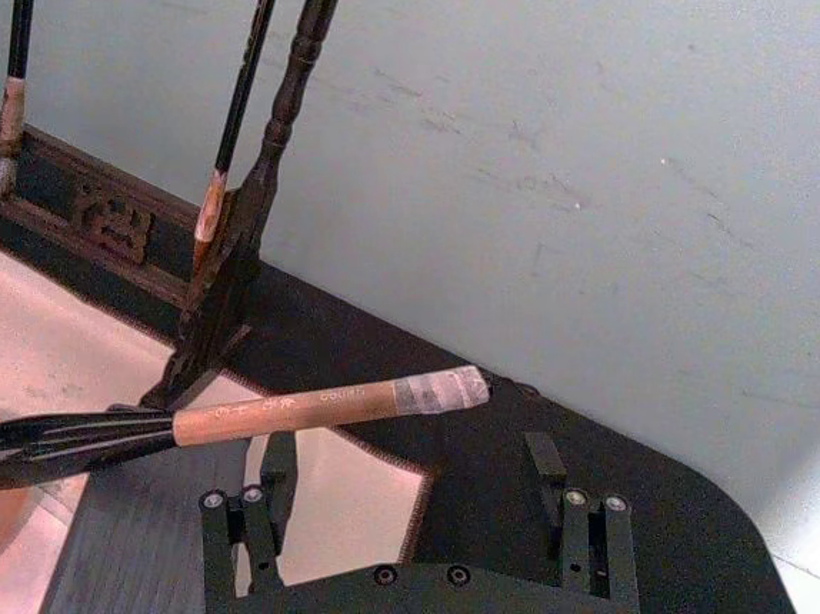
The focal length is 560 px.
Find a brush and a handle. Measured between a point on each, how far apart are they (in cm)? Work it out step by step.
Brush: at (30, 450), depth ≈ 19.5 cm
Handle: at (455, 389), depth ≈ 20.1 cm
Gap in the image plane ≈ 15.0 cm
Depth gap = 20.1 − 19.5 = 0.6 cm
Straight-line distance = √(gap in the image plane² + depth gap²) = √(15.0² + 0.6²) = 15.0 cm
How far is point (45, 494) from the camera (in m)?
0.24
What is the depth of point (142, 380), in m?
0.32
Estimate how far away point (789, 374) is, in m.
0.41
